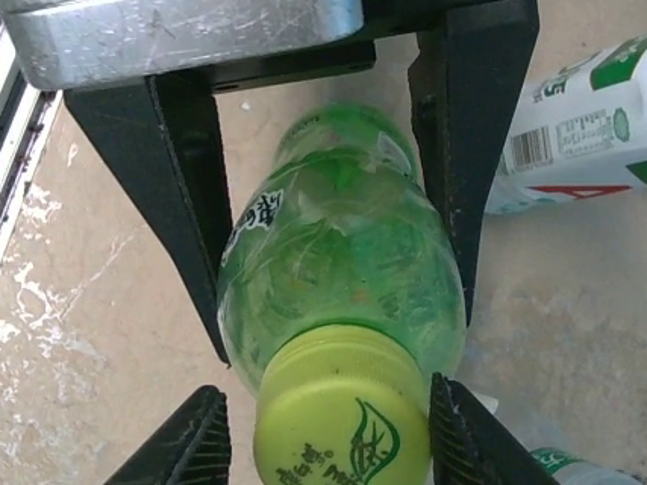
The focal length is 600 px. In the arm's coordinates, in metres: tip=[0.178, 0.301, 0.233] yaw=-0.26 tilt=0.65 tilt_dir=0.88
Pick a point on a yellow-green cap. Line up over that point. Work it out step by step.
Yellow-green cap: pixel (343, 428)
Going straight down, the gripper lands at: (327, 414)
Gap right in the picture ≈ 0.002 m
Gap up in the picture ≈ -0.003 m
Picture right, in the arm's axes = (cos(yaw), sin(yaw)) = (cos(-0.26), sin(-0.26)) = (0.966, -0.257)
Picture up, in the arm's axes = (-sin(yaw), cos(yaw)) = (0.257, 0.966)
Move = gap right × picture right + gap up × picture up = 0.002 × (0.966, -0.257) + (-0.003) × (0.257, 0.966) = (0.001, -0.003) m
Target = tip + move = (0.178, 0.301) + (0.001, -0.003) = (0.179, 0.298) m
Distance to move = √(0.001² + (-0.003)²) = 0.003 m
Lined up already (within 0.02 m)? 0.003 < 0.02, so yes
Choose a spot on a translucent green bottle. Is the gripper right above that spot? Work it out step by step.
Translucent green bottle: pixel (340, 314)
Going straight down, the gripper lands at: (327, 414)
Gap right in the picture ≈ 0.009 m
Gap up in the picture ≈ 0.015 m
Picture right, in the arm's axes = (cos(yaw), sin(yaw)) = (cos(-0.26), sin(-0.26)) = (0.966, -0.257)
Picture up, in the arm's axes = (-sin(yaw), cos(yaw)) = (0.257, 0.966)
Move = gap right × picture right + gap up × picture up = 0.009 × (0.966, -0.257) + 0.015 × (0.257, 0.966) = (0.013, 0.012) m
Target = tip + move = (0.178, 0.301) + (0.013, 0.012) = (0.191, 0.313) m
Distance to move = √(0.013² + 0.012²) = 0.018 m
Lined up (within 0.02 m)? 0.018 < 0.02, so yes
